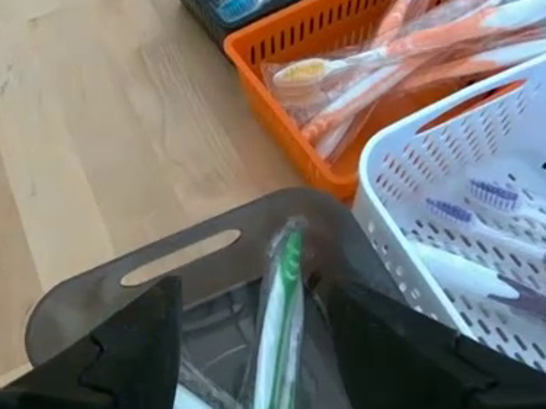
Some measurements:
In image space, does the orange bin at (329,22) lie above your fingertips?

Yes.

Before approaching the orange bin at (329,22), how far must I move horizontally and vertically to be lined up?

Jog 6.5 cm to the right and 6.4 cm up.

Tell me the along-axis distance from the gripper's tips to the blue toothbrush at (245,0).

25.6 cm from the fingertips.

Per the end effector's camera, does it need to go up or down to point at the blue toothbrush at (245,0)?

Move the hand up.

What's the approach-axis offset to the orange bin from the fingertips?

21.9 cm along the approach axis.

